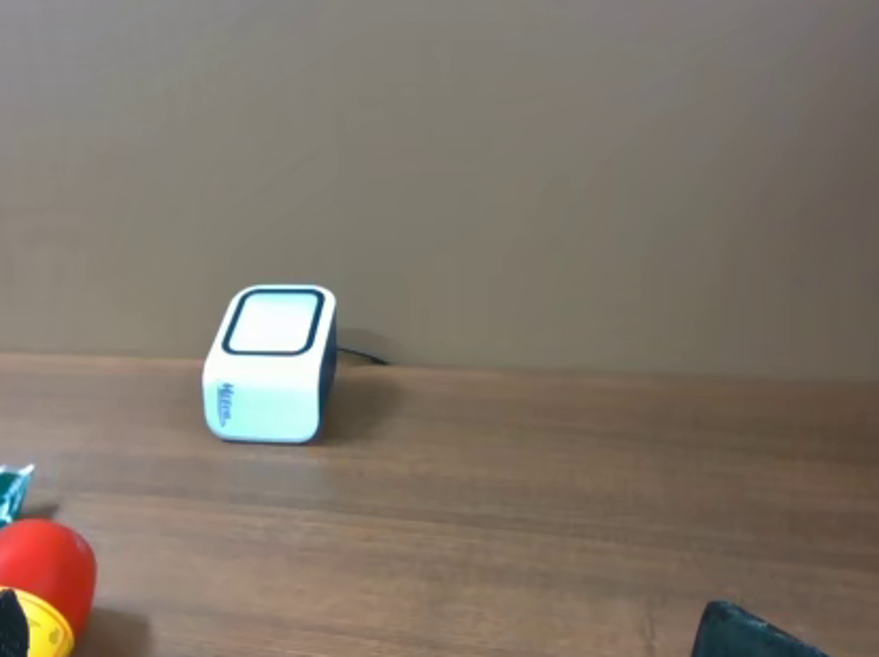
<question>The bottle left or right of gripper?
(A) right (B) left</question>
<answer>B</answer>
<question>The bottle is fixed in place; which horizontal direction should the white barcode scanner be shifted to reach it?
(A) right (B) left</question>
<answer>B</answer>
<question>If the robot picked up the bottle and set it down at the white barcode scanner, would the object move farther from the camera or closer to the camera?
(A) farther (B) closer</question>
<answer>A</answer>
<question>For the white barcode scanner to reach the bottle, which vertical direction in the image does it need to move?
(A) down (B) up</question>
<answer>A</answer>
